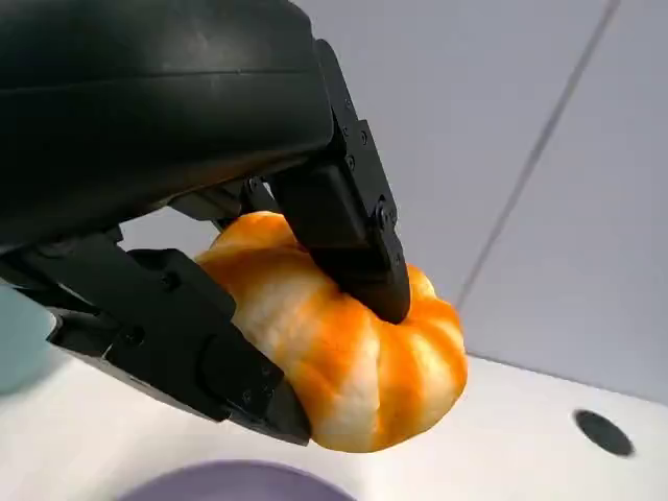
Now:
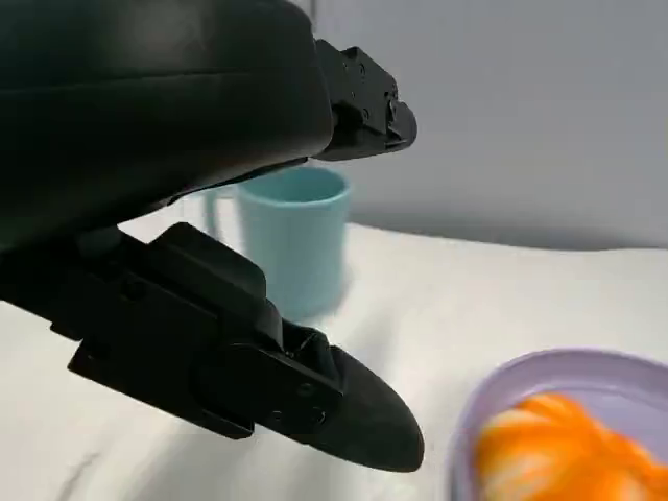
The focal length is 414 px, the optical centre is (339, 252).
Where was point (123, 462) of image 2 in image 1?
out of view
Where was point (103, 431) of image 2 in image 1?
out of view
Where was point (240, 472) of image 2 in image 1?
out of view
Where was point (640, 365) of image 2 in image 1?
[306, 478]
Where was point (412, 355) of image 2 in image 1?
[98, 452]
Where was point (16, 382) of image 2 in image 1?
out of view
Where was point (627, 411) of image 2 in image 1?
out of view
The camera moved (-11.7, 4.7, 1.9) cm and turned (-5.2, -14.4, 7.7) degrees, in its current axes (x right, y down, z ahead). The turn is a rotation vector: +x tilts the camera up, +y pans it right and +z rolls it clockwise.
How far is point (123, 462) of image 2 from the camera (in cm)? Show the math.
Match in image 1: out of view, so can't triangulate
Depth by eye ≈ 21.0 cm
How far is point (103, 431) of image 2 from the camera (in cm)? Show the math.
Match in image 1: out of view, so can't triangulate
Depth by eye ≈ 22.5 cm
